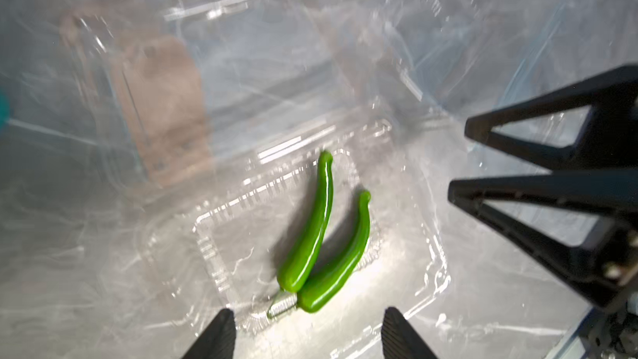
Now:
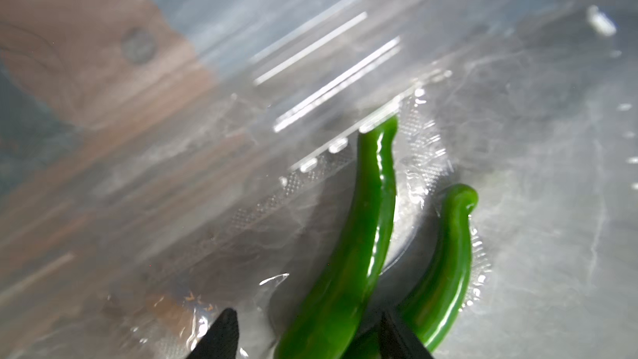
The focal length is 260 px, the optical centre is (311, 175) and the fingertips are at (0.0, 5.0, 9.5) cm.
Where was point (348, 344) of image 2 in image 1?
[317, 266]
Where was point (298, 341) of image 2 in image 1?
[290, 259]
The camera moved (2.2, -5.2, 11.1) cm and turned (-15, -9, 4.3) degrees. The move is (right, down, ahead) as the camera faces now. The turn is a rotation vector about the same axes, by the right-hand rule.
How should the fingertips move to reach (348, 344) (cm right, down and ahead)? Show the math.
In image 1: (317, 266)
Lens distortion: small
Without the rotation = (317, 266) rotated by (15, 9, -4.3) degrees = (361, 193)
Disparity in y = 193 - 344 = -151 px
Pixels from centre = 193 - 175 = 18 px
Depth = (focal length * move down - pixels from centre * move ahead) / disparity = (260 * (-5.2) - 18 * 11.1) / (-151) = (-1352 - 199.8) / (-151) = -1551.8 / (-151) = 10.3 cm
Right of the camera: about 1.5 cm
Down from the camera: about 6.3 cm
From the fingertips = (right, down, depth) - fingertips = (1.5, 6.3, 10.3) - (0.0, 5.0, 9.5) = (1.5, 1.3, 0.8) cm
Is that point where the fingertips would close? maybe
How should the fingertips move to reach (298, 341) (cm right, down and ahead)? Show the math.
In image 1: (290, 259)
Lens distortion: small
Without the rotation = (290, 259) rotated by (15, 9, -4.3) degrees = (335, 188)
Disparity in y = 188 - 341 = -153 px
Pixels from centre = 188 - 175 = 13 px
Depth = (focal length * move down - pixels from centre * move ahead) / disparity = (260 * (-5.2) - 13 * 11.1) / (-153) = (-1352 - 144.3) / (-153) = -1496.3 / (-153) = 9.8 cm
Right of the camera: about -0.5 cm
Down from the camera: about 5.8 cm
From the fingertips = (right, down, depth) - fingertips = (-0.5, 5.8, 9.8) - (0.0, 5.0, 9.5) = (-0.5, 0.8, 0.3) cm
Is that point where the fingertips would close? yes
